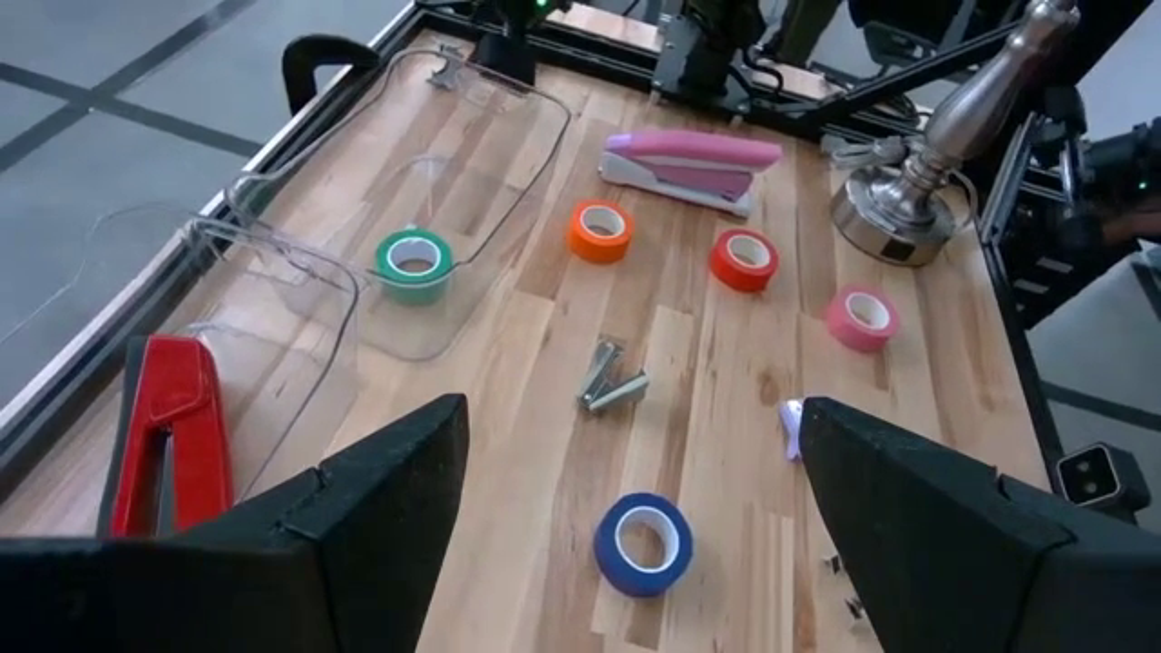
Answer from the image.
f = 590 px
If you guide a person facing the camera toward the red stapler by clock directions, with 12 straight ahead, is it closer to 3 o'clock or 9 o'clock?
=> 3 o'clock
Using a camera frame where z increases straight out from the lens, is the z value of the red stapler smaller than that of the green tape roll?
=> yes
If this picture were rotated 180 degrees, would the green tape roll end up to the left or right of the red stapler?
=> left
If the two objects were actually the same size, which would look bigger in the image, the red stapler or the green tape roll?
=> the red stapler
